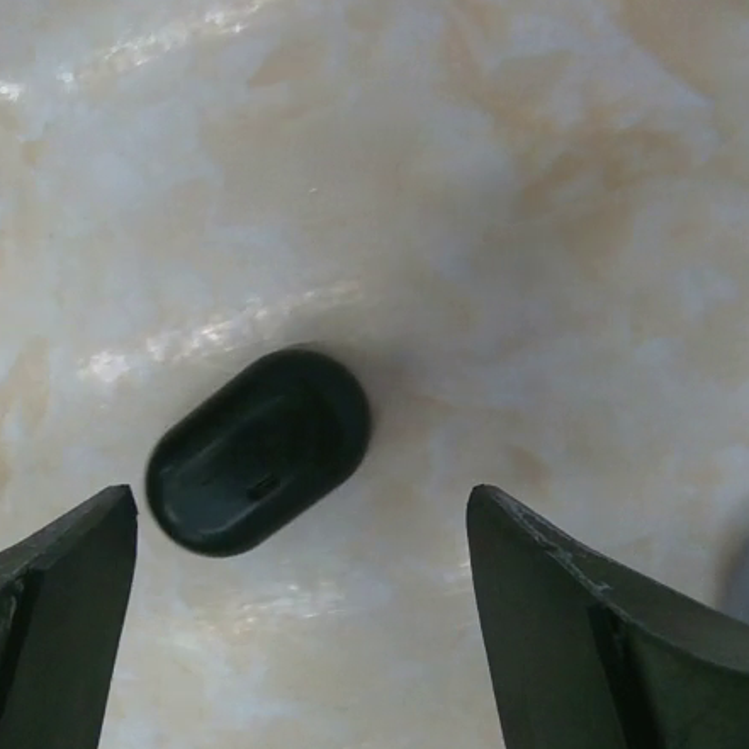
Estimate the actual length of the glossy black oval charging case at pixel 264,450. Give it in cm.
6.4 cm.

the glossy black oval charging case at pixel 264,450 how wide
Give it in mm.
38 mm.

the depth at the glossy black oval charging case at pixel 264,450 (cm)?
18.8 cm.

